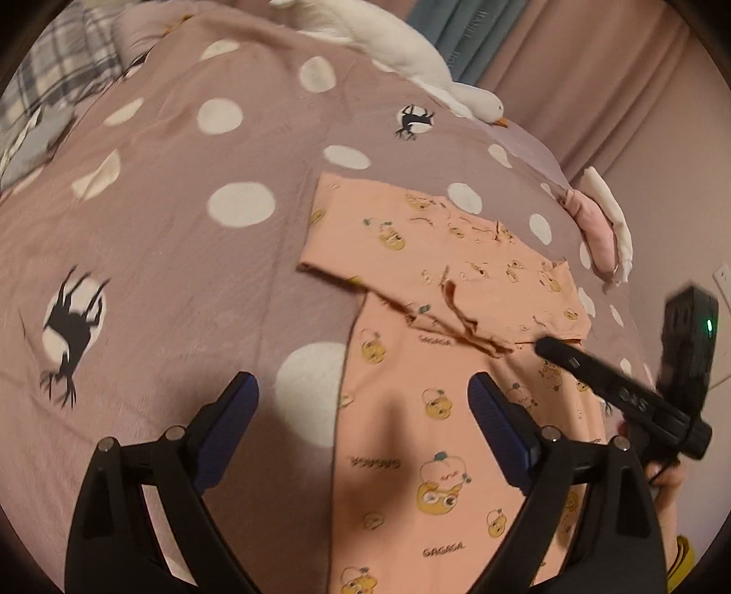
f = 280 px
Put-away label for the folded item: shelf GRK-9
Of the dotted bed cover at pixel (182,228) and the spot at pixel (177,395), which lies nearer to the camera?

The spot at pixel (177,395).

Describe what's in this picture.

A peach garment with a cartoon print lies partly folded on a mauve polka-dot cover, with dark gripper fingers in the foreground, a second dark gripper device at the right and a white plush bird toward the back.

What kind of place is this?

A bedroom, on a bed

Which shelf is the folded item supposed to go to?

It goes to shelf GRK-9.

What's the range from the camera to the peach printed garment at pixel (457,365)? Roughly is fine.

Approximately 23 centimeters.

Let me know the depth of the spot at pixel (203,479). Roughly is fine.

Approximately 6 centimeters.

